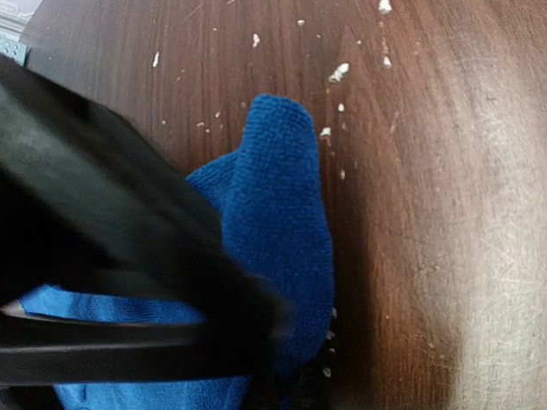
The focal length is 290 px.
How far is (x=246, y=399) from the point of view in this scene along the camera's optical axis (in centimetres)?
6.4

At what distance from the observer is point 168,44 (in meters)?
0.135

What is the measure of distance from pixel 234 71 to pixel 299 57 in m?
0.029

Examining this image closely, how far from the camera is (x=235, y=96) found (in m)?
0.112

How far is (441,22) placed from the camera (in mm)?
76

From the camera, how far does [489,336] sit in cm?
6.6

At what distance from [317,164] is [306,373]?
61mm

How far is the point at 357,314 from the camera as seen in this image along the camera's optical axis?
8.6 centimetres

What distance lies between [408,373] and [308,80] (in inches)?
4.15

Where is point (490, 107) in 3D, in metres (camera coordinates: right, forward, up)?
(0.066, 0.070, 0.030)

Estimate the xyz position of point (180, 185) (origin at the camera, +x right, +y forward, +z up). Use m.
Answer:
(-0.027, 0.082, 0.006)

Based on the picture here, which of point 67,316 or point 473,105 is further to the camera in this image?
point 67,316

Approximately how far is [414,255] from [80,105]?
111mm

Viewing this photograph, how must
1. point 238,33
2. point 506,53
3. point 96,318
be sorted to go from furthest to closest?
point 96,318, point 238,33, point 506,53

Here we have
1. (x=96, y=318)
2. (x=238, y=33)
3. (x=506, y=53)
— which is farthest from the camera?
(x=96, y=318)

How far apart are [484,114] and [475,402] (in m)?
0.093

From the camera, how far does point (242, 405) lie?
0.062 metres

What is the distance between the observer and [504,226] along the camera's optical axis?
0.067 meters

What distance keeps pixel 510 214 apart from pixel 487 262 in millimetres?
16

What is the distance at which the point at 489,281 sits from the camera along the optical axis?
0.068 meters

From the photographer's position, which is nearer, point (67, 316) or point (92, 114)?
point (92, 114)

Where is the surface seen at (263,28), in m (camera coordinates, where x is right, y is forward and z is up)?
(-0.005, 0.108, 0.074)
